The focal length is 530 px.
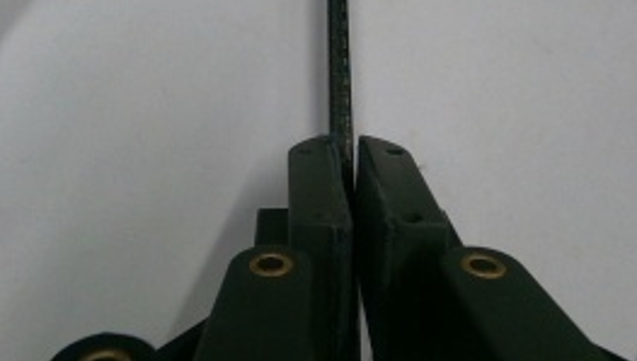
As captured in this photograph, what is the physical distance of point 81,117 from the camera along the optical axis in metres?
0.117

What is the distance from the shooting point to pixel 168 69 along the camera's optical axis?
12.3 cm

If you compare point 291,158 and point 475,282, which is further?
point 291,158

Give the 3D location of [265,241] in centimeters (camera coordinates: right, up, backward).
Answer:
(-0.9, -1.0, -8.5)

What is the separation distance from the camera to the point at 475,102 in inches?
4.96

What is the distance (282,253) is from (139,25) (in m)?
0.083

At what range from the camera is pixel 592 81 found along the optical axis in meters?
0.131

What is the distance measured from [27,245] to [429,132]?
3.55 inches

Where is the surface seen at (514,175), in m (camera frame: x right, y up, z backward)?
(0.044, 0.001, -0.120)

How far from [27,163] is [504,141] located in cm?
10.7

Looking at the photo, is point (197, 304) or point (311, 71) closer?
point (197, 304)

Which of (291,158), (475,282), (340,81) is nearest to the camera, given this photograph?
(475,282)

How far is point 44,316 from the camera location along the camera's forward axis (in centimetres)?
10.1

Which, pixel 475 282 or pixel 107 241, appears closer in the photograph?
pixel 475 282

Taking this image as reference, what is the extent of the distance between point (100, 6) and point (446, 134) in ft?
0.299

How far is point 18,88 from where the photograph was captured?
0.118m

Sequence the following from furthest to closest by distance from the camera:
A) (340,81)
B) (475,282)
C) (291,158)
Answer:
(340,81) → (291,158) → (475,282)

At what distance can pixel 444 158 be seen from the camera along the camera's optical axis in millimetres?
120

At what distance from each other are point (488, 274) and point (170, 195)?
0.069 meters

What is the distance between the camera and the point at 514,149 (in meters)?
0.122

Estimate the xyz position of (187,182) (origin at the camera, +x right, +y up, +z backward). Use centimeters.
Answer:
(-2.8, 0.0, -11.3)

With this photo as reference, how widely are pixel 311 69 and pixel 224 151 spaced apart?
0.030m

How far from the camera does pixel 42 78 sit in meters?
0.120
